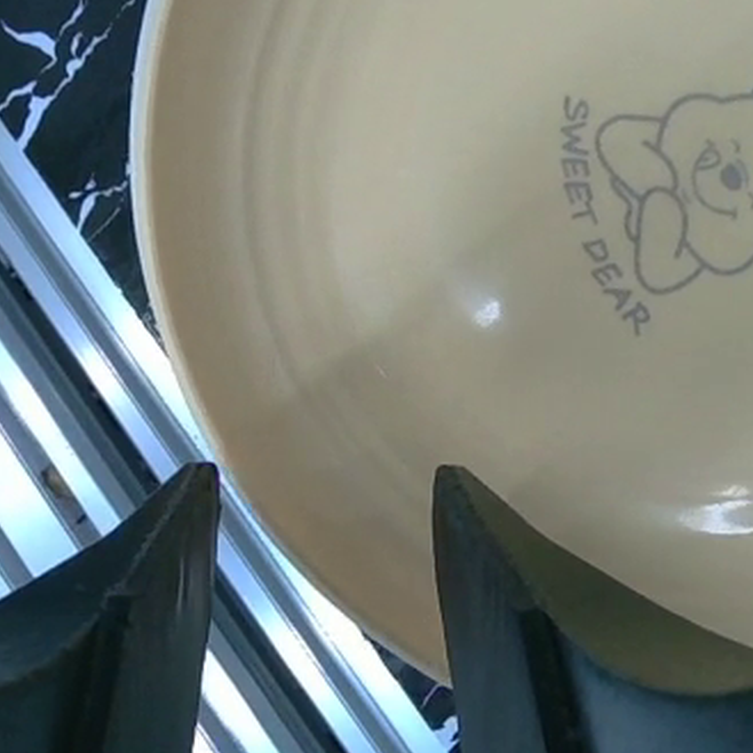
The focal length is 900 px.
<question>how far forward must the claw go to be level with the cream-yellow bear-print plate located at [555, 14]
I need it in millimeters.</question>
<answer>Around 81 millimeters.</answer>
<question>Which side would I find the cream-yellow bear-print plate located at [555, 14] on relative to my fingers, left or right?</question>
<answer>Right.</answer>
